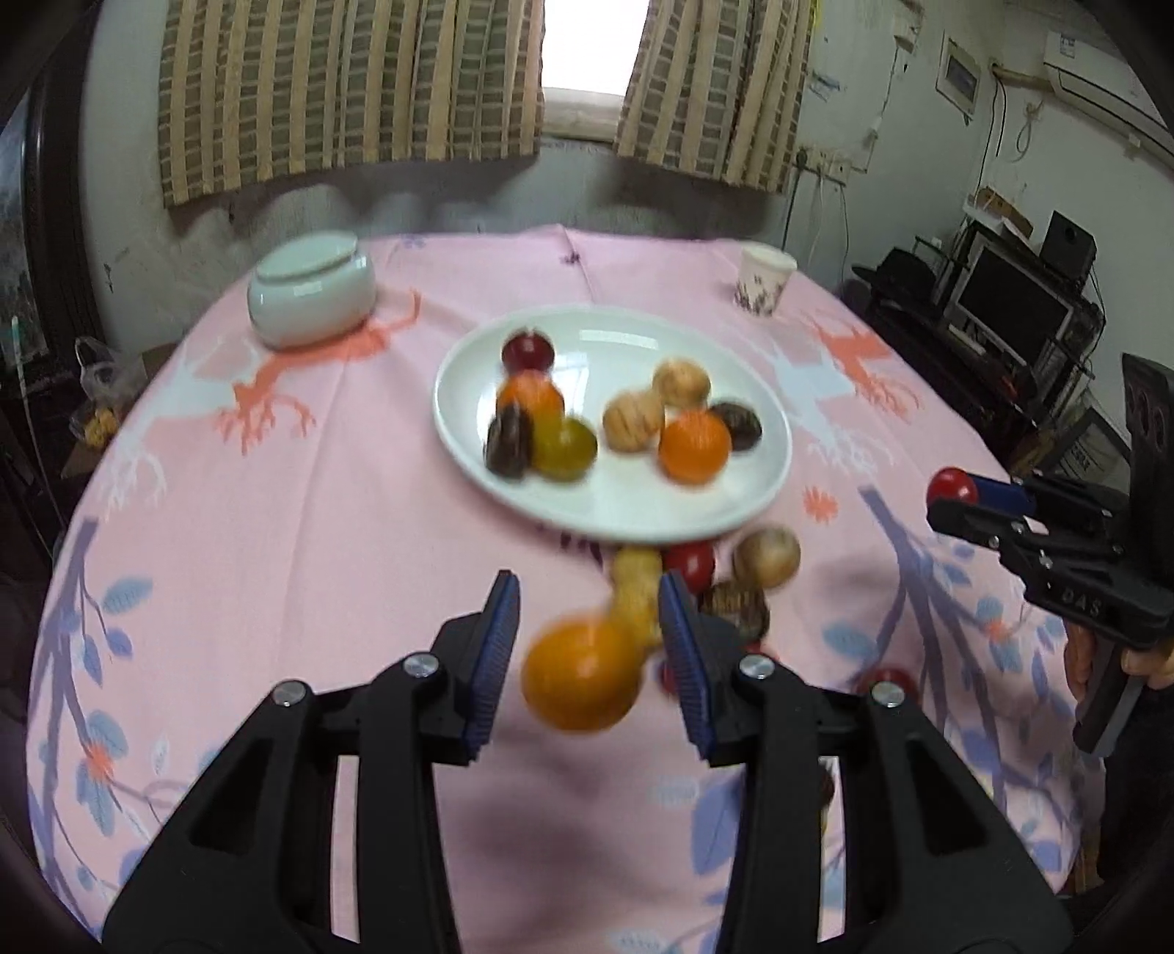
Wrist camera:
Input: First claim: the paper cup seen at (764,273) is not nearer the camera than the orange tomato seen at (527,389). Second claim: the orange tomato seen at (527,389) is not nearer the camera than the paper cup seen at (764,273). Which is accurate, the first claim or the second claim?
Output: the first claim
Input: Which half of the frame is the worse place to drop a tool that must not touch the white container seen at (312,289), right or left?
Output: left
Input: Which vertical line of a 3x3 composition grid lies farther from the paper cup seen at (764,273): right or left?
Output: left
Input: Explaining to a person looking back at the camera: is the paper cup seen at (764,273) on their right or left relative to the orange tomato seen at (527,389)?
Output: left
